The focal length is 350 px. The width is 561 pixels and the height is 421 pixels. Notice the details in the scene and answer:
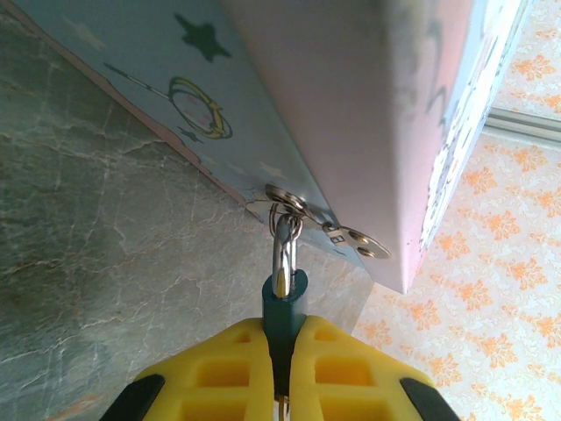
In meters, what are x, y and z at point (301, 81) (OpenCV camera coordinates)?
(0.003, -0.017, 0.045)

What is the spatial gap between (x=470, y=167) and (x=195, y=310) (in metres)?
0.70

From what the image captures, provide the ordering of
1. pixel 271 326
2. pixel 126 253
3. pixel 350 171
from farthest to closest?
pixel 126 253
pixel 271 326
pixel 350 171

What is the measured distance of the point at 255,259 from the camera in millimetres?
184

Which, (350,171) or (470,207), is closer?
(350,171)

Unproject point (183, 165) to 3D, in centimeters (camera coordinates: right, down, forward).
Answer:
(-3.1, -1.5, 11.5)

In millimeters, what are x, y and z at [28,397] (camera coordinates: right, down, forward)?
(-70, 53, 97)

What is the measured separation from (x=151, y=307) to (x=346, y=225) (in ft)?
0.26

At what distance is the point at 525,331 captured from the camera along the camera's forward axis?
1.898 ft

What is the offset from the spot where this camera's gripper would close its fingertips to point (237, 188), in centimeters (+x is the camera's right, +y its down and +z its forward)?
(-1.4, -4.3, 2.5)

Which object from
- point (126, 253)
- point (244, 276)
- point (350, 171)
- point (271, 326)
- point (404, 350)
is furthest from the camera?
point (404, 350)

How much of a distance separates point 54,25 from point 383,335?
0.69 m

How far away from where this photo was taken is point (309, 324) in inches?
3.43

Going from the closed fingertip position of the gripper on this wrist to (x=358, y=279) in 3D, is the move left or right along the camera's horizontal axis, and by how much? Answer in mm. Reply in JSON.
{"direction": "right", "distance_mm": 107}

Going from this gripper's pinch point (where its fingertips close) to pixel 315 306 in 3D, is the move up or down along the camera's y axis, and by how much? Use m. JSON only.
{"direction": "down", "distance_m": 0.054}

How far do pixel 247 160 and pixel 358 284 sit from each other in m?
0.42

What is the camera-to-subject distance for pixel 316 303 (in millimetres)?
321

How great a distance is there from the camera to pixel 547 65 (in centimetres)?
54.2

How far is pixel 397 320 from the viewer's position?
0.65m

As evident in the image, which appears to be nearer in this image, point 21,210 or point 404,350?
point 21,210

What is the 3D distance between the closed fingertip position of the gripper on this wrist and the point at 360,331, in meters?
0.63

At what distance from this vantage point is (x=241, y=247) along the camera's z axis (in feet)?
0.55

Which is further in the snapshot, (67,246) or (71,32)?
(67,246)

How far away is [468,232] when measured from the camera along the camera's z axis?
65.7cm

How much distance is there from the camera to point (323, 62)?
40 mm

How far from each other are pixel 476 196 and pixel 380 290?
0.868 feet
